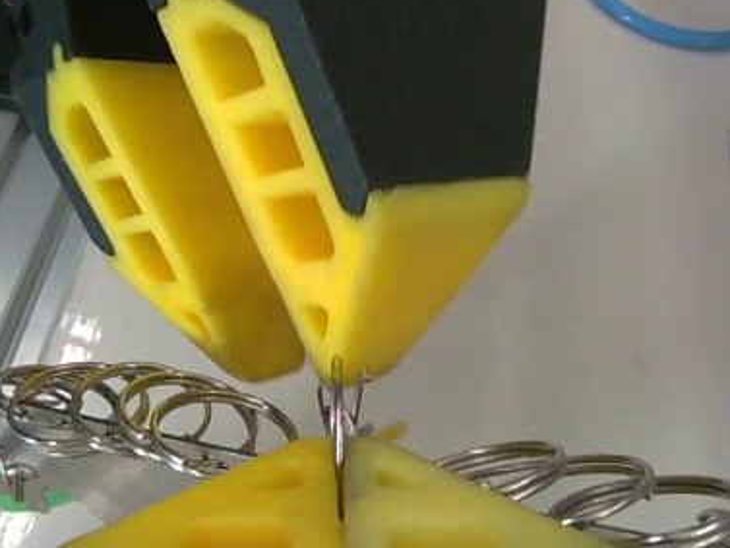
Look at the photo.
sensor-to-spot at [244, 262] distance - 0.133 meters
viewer distance to the spot at [231, 121] - 0.098 meters
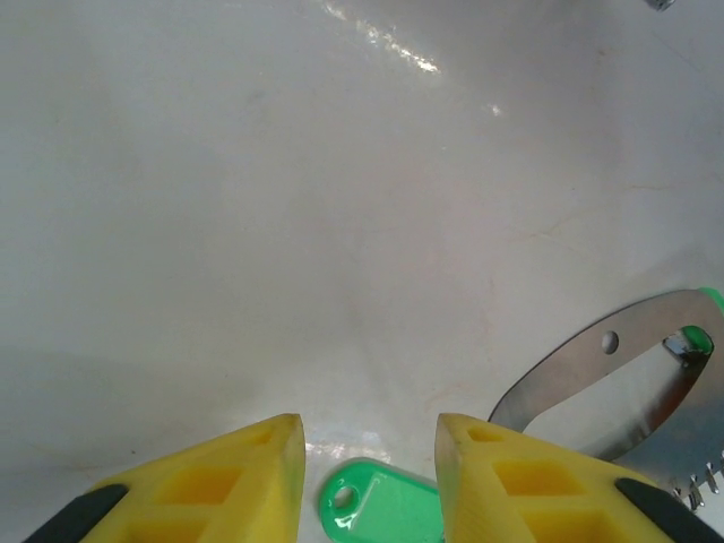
sensor-to-spot at [514, 401] distance - 0.141 meters
viewer distance to the spot at [553, 238] - 0.137 meters
